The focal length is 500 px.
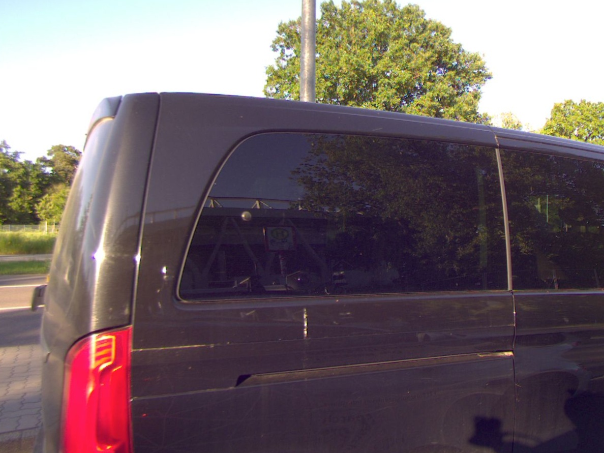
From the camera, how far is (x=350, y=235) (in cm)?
160

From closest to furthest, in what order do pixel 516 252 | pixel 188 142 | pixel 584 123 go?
pixel 188 142 < pixel 516 252 < pixel 584 123

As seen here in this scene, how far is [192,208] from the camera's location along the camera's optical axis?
4.27 ft

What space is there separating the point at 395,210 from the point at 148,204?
2.51 ft

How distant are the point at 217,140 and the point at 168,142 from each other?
15 centimetres

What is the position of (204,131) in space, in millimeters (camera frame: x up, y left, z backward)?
(250, 265, -1408)

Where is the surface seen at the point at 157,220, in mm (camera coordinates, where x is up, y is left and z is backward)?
(15, 352, -1281)

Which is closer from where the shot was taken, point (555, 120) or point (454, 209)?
point (454, 209)

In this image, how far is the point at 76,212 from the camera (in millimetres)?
1234

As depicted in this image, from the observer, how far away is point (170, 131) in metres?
1.45

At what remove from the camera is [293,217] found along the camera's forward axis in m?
1.50

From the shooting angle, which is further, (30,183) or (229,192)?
(229,192)

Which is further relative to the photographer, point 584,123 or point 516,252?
point 584,123

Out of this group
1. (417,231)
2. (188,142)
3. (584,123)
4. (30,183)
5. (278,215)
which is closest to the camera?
(30,183)

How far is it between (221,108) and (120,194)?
1.26ft

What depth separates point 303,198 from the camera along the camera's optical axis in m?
1.51

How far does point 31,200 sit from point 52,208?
0.04 metres

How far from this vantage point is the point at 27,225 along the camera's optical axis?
1.22 meters

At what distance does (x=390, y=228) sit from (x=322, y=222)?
0.86ft

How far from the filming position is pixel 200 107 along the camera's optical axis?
142cm

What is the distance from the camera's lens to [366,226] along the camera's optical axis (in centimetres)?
168

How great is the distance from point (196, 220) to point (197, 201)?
0.19ft

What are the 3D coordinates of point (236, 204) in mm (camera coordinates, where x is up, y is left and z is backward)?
(58, 178, -1415)
